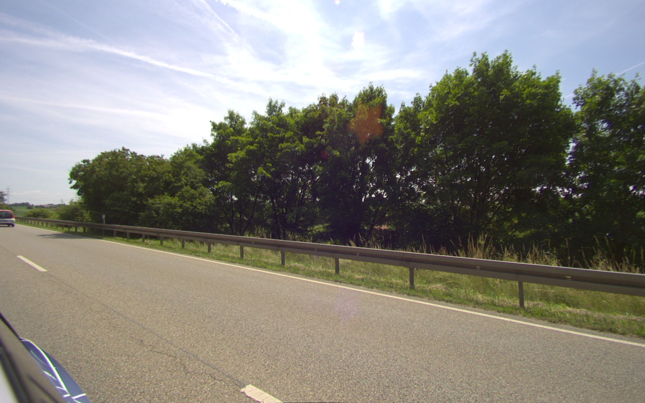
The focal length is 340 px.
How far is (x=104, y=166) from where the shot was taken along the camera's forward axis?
20.7 meters

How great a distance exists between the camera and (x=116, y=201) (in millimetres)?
20461

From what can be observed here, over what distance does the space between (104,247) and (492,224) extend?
2079 cm

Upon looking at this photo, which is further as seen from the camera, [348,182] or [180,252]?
[348,182]

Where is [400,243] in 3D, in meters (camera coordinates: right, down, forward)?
(4.81, 2.41, 19.40)

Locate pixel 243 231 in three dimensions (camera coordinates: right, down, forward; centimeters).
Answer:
(-783, 325, 3557)

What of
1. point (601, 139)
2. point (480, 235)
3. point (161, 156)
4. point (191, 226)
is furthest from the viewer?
point (161, 156)

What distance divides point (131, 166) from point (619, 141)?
80.6 ft

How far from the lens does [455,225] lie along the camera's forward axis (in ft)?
53.2

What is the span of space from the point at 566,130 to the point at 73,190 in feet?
91.0

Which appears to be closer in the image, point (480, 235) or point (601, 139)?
point (601, 139)

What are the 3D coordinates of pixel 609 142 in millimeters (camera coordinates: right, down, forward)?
(10110, -1945, 11587)

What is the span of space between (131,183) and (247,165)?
23.7ft

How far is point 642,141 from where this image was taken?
11807mm

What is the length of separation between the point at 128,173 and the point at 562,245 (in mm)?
24072

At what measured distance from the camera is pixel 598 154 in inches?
517

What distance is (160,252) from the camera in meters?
13.1

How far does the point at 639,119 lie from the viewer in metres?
12.1

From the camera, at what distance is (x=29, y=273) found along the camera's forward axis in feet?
25.4

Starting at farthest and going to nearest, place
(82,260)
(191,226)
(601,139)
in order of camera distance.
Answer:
(191,226)
(601,139)
(82,260)

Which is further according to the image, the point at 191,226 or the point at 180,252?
the point at 191,226

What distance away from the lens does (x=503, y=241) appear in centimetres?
1620

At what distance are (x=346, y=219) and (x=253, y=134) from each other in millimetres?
10654
